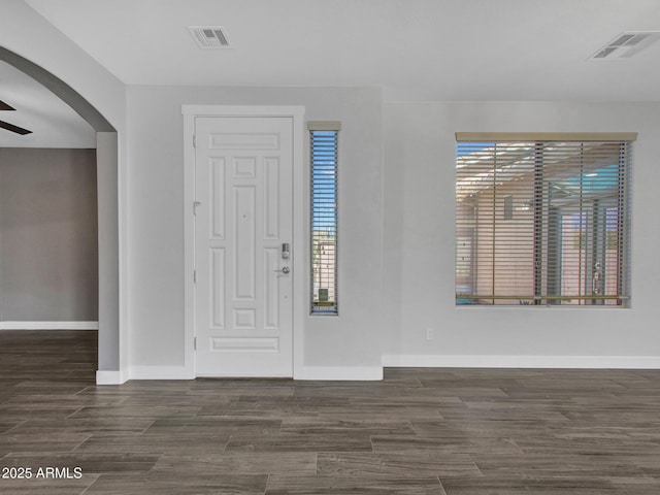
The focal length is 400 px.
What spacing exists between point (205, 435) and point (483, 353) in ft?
9.03

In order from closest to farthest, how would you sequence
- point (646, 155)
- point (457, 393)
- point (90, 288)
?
point (457, 393) < point (646, 155) < point (90, 288)

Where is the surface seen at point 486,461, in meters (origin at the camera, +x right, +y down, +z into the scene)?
(0.88, 1.21, 2.23)

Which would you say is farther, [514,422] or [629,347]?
[629,347]

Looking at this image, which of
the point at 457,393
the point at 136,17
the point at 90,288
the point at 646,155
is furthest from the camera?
the point at 90,288

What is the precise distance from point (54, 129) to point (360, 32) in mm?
4242

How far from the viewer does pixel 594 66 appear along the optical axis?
315 cm

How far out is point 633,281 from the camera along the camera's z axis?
156 inches

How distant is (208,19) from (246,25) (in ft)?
0.77

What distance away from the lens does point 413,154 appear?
156 inches

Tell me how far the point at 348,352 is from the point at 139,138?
2.69 meters

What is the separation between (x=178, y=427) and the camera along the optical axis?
2.63 metres

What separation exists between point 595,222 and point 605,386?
158 cm

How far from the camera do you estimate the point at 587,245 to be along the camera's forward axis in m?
3.99

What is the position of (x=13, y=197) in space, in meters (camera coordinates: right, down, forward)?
(-4.46, -0.71, 5.57)

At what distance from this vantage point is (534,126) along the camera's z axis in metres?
3.96

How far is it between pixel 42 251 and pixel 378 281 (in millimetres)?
4939

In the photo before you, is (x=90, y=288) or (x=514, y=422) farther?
(x=90, y=288)

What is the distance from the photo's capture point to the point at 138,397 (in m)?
3.15

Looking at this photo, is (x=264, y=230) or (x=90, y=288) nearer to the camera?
(x=264, y=230)

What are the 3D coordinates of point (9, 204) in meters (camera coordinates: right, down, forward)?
(-4.52, -0.60, 5.57)

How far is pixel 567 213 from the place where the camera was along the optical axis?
3.98 meters

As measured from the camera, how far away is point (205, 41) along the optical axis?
275 cm
